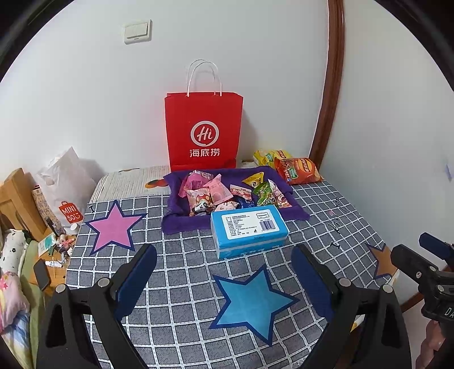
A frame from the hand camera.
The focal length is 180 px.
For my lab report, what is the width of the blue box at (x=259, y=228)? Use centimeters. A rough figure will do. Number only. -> 10
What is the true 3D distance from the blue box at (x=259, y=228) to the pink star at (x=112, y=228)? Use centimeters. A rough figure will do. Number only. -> 36
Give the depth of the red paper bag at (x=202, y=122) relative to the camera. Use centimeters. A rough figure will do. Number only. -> 47
